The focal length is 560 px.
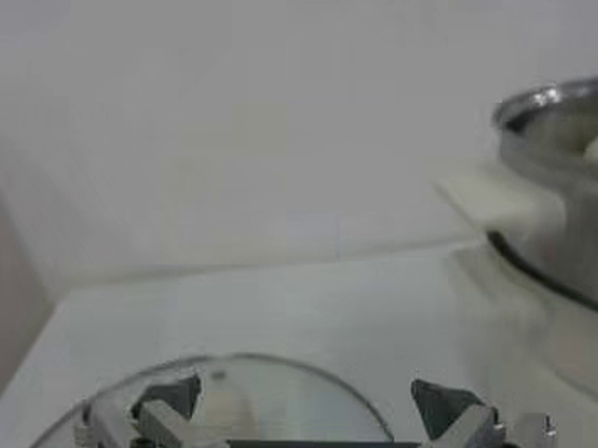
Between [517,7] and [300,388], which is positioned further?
[517,7]

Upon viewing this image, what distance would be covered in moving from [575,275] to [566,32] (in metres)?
0.417

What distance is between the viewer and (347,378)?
46.6cm

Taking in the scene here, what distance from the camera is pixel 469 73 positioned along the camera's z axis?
2.002 feet

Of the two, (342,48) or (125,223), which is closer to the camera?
(342,48)

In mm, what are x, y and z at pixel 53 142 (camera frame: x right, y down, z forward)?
(-272, -89, 610)

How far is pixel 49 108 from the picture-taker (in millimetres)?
598

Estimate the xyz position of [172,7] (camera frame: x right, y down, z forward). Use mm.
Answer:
(-128, -218, 570)

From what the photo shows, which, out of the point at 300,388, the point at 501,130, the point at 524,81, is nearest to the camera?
the point at 501,130

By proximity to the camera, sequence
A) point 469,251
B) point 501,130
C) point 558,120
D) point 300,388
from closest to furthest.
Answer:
point 501,130, point 469,251, point 558,120, point 300,388

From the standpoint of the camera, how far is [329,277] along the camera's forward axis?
626mm

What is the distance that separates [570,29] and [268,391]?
19.08 inches

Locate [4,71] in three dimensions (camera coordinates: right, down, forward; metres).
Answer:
(-0.310, -0.159, 0.581)

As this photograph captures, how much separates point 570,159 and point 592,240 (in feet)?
0.130

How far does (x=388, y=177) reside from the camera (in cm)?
64.9

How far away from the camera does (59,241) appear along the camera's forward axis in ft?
2.143

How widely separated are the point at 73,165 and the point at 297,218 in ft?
0.858

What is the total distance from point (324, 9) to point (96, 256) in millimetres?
383

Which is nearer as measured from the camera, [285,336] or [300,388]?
[300,388]

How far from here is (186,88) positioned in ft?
1.967

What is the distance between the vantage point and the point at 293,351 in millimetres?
506

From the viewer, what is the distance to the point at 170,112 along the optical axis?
0.607 metres

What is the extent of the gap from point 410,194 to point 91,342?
388 mm
